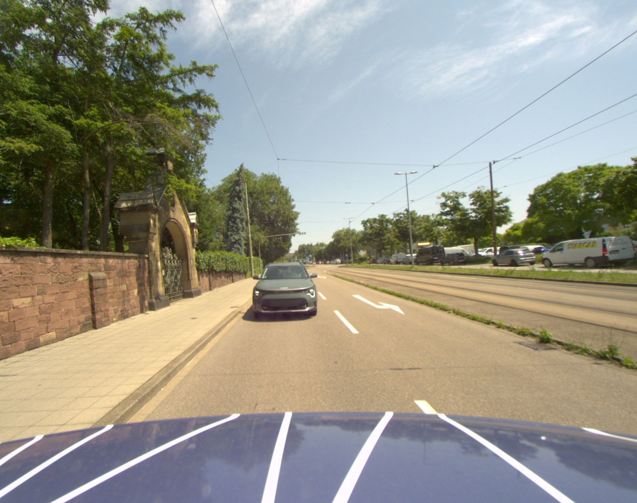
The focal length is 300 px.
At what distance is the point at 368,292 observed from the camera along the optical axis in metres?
16.1

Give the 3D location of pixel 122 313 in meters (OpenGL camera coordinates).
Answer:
(-5.71, -1.78, -8.00)

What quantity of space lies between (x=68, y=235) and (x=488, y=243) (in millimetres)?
79330

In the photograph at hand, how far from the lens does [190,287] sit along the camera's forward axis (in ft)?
44.6

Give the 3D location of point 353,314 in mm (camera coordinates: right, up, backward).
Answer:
(1012, -1978, -9301)

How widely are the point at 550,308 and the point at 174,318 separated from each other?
36.2 ft

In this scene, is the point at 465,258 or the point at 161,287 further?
the point at 465,258

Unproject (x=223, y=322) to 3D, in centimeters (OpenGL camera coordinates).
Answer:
(-269, -197, -796)

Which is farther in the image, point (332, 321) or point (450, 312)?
point (450, 312)

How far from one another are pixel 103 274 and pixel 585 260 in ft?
87.7

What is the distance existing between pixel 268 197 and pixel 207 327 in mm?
40986

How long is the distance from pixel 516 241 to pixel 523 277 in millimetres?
61089

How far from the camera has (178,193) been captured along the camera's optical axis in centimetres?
894

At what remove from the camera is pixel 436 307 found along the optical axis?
10025 mm

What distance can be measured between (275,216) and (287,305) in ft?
146

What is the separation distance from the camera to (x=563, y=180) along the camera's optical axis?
5174 cm

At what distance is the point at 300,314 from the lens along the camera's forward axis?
7.55 m

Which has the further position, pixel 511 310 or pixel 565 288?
pixel 565 288

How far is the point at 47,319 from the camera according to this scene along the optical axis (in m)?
5.43

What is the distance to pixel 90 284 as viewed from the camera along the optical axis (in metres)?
6.62

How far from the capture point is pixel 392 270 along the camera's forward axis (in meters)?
34.3

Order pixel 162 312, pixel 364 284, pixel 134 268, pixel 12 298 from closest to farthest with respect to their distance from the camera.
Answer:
pixel 12 298 → pixel 134 268 → pixel 162 312 → pixel 364 284

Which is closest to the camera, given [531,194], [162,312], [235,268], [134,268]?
[134,268]
